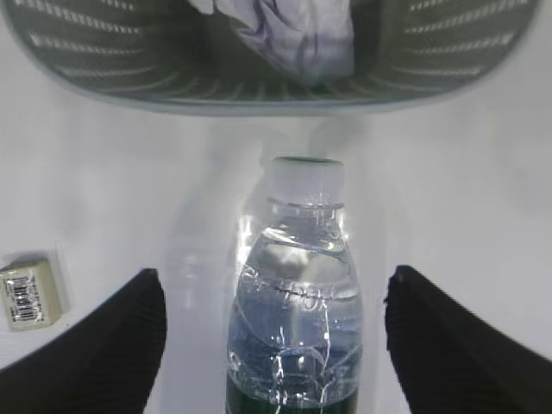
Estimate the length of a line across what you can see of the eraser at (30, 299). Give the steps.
Actual size ≈ 3.3 cm
Opposite edges: (21, 263), (37, 327)
Size in the image = √((37 − 21)² + (327 − 263)²) = 66 px
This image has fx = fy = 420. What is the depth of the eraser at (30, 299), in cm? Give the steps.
Distance from the camera = focal length × actual size / size in the image = 420 × 3.3 / 66 = 21.0 cm
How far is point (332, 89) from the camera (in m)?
0.17
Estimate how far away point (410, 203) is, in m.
0.22
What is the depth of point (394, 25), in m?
0.20
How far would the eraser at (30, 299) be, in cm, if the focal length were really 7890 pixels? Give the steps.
Distance from the camera = focal length × actual size / size in the image = 7890 × 3.3 / 66 = 394.5 cm
